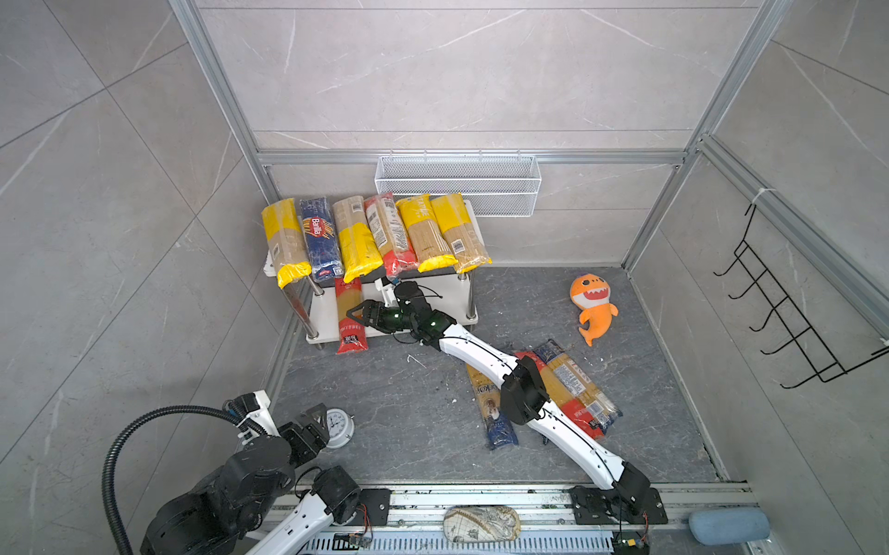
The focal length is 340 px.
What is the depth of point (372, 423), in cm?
87.2
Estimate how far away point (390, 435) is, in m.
0.852
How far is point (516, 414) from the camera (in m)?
0.696
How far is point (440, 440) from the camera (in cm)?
84.5
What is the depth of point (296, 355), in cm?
100.3
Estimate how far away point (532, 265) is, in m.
1.248
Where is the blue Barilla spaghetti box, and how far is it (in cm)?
(325, 256), 70.9 cm
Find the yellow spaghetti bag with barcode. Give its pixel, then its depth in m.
(466, 247), 0.739 m
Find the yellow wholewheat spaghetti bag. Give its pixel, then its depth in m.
(427, 237), 0.762 m
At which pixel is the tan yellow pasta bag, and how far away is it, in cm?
(360, 253), 72.9 cm
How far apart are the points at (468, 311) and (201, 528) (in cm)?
71.8
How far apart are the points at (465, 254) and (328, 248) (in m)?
0.293
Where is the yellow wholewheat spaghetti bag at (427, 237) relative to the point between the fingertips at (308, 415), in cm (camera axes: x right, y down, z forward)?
21.3, -35.6, 13.1
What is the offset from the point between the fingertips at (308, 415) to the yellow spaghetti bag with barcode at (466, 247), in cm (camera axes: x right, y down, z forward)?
30.1, -32.9, 10.8
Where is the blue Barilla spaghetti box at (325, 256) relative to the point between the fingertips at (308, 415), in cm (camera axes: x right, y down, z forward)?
0.3, -30.6, 7.7
